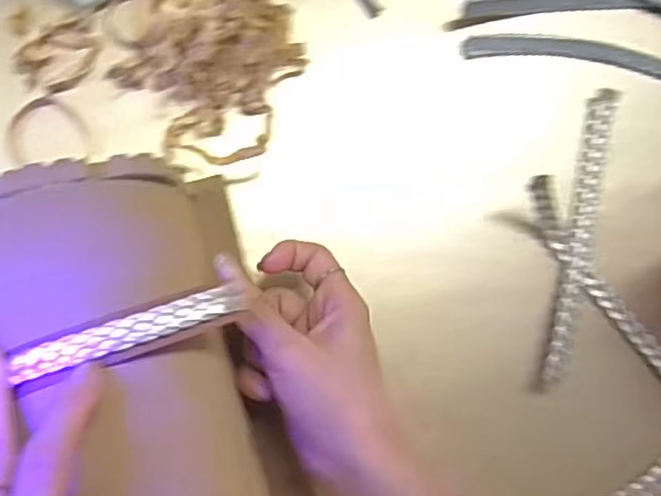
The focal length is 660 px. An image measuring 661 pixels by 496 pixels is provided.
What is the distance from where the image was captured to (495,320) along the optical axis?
1.362ft

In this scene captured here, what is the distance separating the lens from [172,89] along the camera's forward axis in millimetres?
391

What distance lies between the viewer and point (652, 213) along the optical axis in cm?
44.2

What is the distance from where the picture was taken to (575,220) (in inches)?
16.77

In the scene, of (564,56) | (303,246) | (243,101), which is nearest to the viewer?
(303,246)

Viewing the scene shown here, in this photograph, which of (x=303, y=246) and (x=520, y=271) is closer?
(x=303, y=246)

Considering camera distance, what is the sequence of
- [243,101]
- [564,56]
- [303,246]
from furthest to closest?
[564,56]
[243,101]
[303,246]

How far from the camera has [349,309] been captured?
1.112 feet

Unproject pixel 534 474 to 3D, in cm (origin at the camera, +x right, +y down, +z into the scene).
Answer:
(12.0, 13.5, 40.4)

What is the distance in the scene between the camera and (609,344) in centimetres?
41.5

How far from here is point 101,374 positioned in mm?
254

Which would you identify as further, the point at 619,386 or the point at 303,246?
the point at 619,386

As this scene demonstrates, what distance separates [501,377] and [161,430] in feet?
0.73

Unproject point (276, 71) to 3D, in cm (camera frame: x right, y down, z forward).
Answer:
(-3.5, -11.0, 40.8)

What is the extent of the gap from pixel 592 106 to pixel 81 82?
1.059 feet

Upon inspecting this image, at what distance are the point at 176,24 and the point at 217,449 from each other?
9.06 inches

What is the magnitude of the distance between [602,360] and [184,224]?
0.26 m

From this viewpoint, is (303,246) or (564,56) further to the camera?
(564,56)

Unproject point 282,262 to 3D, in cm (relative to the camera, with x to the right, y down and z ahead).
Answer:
(-2.7, 0.8, 35.4)

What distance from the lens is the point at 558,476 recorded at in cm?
40.5

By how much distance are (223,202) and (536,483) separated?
25.0 cm

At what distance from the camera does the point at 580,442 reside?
408 millimetres

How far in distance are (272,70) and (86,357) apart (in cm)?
21.7
